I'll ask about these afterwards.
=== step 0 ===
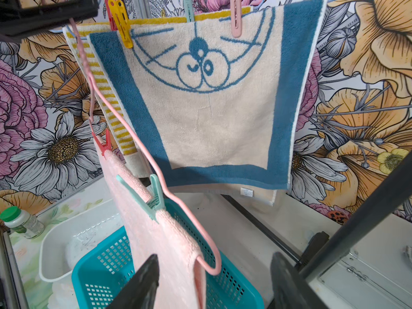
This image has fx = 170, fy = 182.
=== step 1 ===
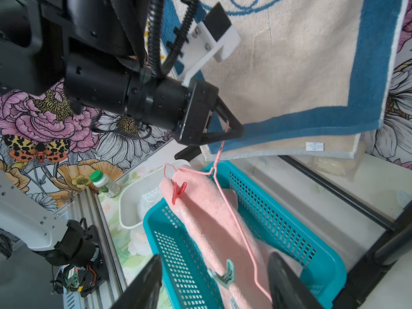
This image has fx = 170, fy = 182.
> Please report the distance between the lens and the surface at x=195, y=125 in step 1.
0.199m.
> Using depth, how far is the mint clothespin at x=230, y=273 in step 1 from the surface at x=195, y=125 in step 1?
0.222m.
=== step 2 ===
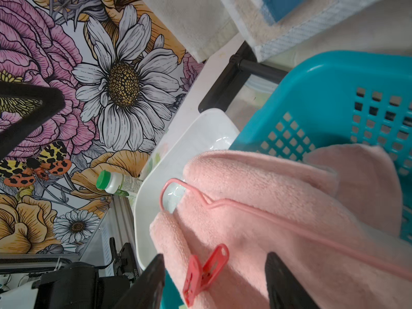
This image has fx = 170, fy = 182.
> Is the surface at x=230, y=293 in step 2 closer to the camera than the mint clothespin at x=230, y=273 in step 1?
Yep.
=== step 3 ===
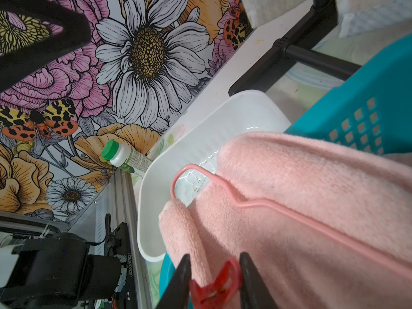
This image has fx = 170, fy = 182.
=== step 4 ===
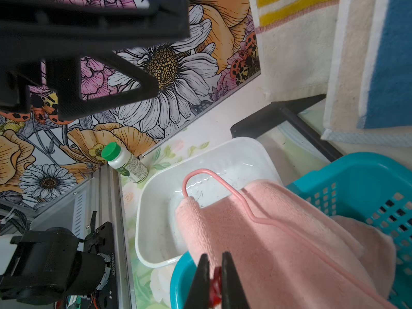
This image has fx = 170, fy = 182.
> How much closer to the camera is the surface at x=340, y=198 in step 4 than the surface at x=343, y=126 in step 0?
0.207m.
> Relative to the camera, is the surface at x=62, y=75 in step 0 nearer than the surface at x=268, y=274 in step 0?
Nope.
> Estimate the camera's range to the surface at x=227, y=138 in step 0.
0.368m.
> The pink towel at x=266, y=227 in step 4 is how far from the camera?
0.157m.
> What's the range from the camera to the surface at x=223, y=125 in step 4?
0.454m.
